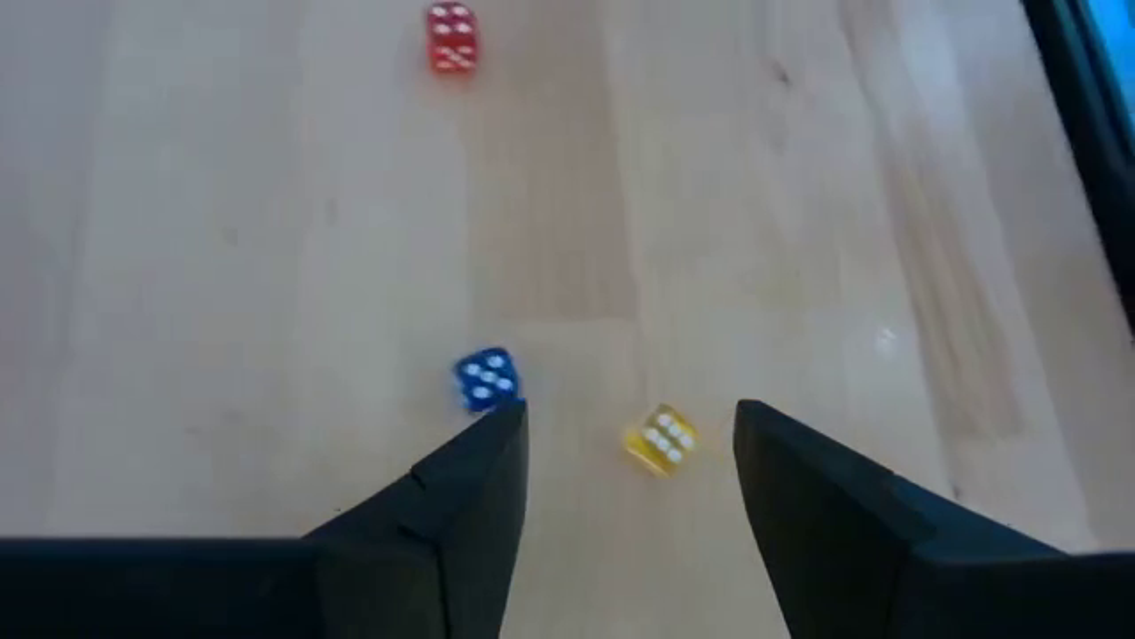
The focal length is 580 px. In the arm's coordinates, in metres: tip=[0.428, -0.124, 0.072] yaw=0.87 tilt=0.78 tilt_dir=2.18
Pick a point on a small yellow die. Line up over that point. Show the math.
Small yellow die: pixel (660, 437)
Spot straight below the gripper: (563, 468)
Gap right in the picture ≈ 0.024 m
Gap up in the picture ≈ 0.007 m
Picture right, in the arm's axes = (cos(yaw), sin(yaw)) = (cos(0.87), sin(0.87)) = (0.645, 0.764)
Picture up, in the arm's axes = (-sin(yaw), cos(yaw)) = (-0.764, 0.645)
Move = gap right × picture right + gap up × picture up = 0.024 × (0.645, 0.764) + 0.007 × (-0.764, 0.645) = (0.010, 0.023) m
Goal = tip + move = (0.428, -0.124) + (0.010, 0.023) = (0.438, -0.101) m
Distance to move = √(0.010² + 0.023²) = 0.025 m
Lined up before moving (within 0.02 m)? 0.025 ≥ 0.02, so no
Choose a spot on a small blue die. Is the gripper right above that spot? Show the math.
Small blue die: pixel (483, 377)
Spot straight below the gripper: (563, 468)
Gap right in the picture ≈ -0.024 m
Gap up in the picture ≈ 0.019 m
Picture right, in the arm's axes = (cos(yaw), sin(yaw)) = (cos(0.87), sin(0.87)) = (0.645, 0.764)
Picture up, in the arm's axes = (-sin(yaw), cos(yaw)) = (-0.764, 0.645)
Move = gap right × picture right + gap up × picture up = -0.024 × (0.645, 0.764) + 0.019 × (-0.764, 0.645) = (-0.030, -0.006) m
Goal = tip + move = (0.428, -0.124) + (-0.030, -0.006) = (0.398, -0.130) m
Distance to move = √((-0.030)² + (-0.006)²) = 0.031 m
Lined up (within 0.02 m)? 0.031 ≥ 0.02, so no
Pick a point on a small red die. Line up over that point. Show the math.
Small red die: pixel (453, 38)
Spot straight below the gripper: (563, 468)
Gap right in the picture ≈ -0.042 m
Gap up in the picture ≈ 0.130 m
Picture right, in the arm's axes = (cos(yaw), sin(yaw)) = (cos(0.87), sin(0.87)) = (0.645, 0.764)
Picture up, in the arm's axes = (-sin(yaw), cos(yaw)) = (-0.764, 0.645)
Move = gap right × picture right + gap up × picture up = -0.042 × (0.645, 0.764) + 0.130 × (-0.764, 0.645) = (-0.126, 0.052) m
Goal = tip + move = (0.428, -0.124) + (-0.126, 0.052) = (0.302, -0.072) m
Distance to move = √((-0.126)² + 0.052²) = 0.136 m
Lined up before moving (within 0.02 m)? 0.136 ≥ 0.02, so no
